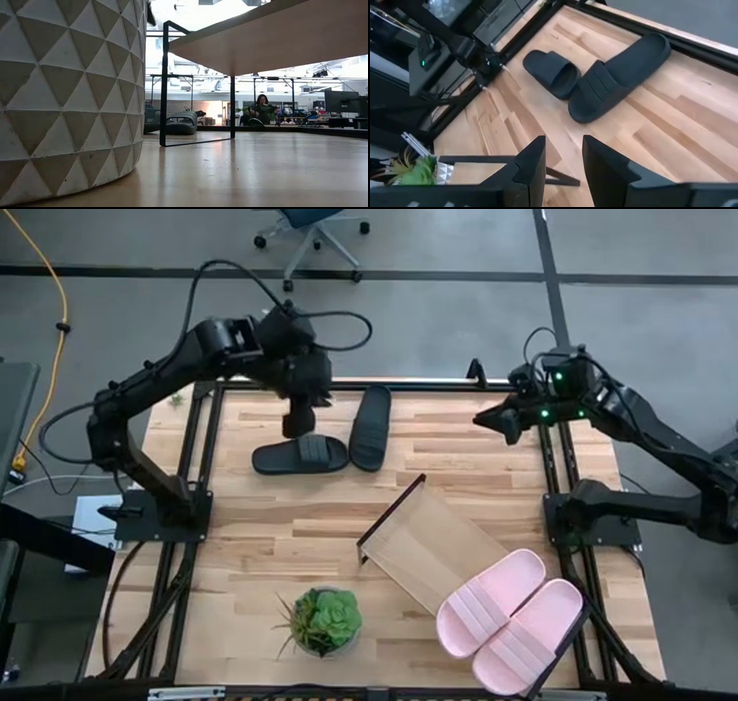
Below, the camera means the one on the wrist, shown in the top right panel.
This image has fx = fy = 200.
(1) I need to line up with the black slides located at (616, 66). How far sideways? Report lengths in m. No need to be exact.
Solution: 0.13 meters to the right
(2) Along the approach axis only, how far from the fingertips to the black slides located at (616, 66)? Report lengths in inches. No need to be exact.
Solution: About 13 inches
